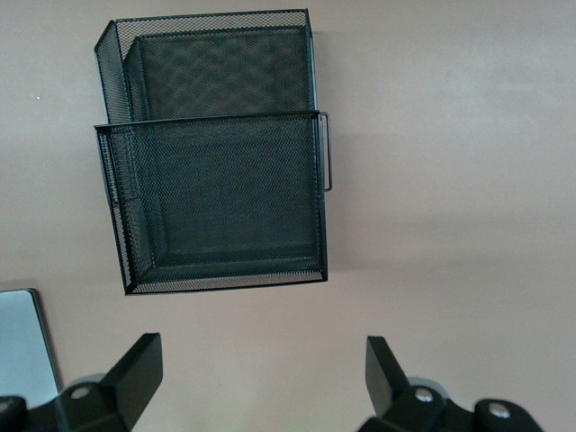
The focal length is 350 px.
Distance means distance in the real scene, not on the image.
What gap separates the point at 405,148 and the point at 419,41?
155 mm

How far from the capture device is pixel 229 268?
473 mm

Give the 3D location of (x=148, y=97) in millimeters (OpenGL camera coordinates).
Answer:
(-209, 176, -508)

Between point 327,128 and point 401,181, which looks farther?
point 401,181

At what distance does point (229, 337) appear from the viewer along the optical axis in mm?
597

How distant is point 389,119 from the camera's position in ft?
1.729

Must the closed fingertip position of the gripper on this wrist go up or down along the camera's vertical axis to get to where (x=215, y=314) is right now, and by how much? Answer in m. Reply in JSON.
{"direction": "down", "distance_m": 0.105}

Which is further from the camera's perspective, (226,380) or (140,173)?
(226,380)

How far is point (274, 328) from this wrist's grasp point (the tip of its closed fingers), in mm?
451

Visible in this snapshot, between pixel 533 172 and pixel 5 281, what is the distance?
872mm

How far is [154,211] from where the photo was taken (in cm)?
51.4

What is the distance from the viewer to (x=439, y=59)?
1.674 feet

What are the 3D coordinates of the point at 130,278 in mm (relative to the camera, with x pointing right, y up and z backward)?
(-194, -74, -421)

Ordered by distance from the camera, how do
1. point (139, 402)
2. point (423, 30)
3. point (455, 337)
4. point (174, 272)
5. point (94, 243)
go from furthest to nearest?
1. point (455, 337)
2. point (94, 243)
3. point (423, 30)
4. point (174, 272)
5. point (139, 402)

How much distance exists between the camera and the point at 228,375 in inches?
24.13

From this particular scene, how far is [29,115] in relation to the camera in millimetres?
514

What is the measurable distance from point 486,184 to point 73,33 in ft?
2.163

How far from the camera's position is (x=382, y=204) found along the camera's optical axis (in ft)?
1.819

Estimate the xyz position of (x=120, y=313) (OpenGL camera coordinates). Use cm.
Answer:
(-28.7, -16.2, -58.3)

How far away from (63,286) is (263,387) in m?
0.381

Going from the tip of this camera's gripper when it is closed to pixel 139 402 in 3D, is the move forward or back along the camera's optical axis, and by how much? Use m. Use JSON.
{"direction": "back", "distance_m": 0.038}

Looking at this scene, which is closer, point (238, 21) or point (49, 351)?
point (238, 21)

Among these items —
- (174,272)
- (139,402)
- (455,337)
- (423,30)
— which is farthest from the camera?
(455,337)

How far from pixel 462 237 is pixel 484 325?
6.69 inches

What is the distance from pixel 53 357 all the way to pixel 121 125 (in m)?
0.470

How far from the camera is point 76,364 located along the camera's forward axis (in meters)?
0.601

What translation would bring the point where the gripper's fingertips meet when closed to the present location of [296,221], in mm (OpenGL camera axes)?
(21, 53, -385)
